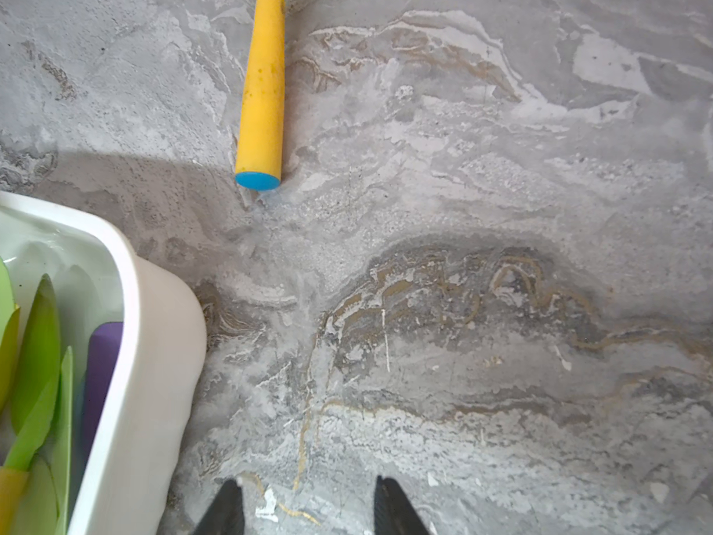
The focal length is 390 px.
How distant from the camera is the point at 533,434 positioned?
6.34 inches

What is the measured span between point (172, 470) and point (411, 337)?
13.6 cm

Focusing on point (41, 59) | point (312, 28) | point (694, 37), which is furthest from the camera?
point (41, 59)

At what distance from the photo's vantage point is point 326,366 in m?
0.190

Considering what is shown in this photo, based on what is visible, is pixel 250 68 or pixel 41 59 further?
pixel 41 59

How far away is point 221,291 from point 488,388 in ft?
0.475

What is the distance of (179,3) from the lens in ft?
0.931

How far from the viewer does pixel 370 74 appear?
0.723ft

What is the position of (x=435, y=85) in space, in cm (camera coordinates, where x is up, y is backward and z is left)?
(8.6, -20.8, -3.9)

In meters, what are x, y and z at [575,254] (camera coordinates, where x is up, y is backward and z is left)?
(0.005, -0.172, -0.089)

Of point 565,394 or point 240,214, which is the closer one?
point 565,394

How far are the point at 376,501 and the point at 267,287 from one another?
132mm

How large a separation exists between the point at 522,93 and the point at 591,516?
16.6 centimetres

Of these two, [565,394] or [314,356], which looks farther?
[314,356]

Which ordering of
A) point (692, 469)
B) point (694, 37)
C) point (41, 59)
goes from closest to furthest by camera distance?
point (692, 469) → point (694, 37) → point (41, 59)

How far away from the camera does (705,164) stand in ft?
0.551

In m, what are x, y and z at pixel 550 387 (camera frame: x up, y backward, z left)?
(-0.045, -0.163, -0.076)

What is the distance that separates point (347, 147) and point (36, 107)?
296mm

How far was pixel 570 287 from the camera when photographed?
0.557ft

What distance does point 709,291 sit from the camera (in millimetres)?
158

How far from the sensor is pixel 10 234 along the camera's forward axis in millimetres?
238

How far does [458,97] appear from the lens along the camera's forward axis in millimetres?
203

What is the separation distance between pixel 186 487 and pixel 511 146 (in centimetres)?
22.7
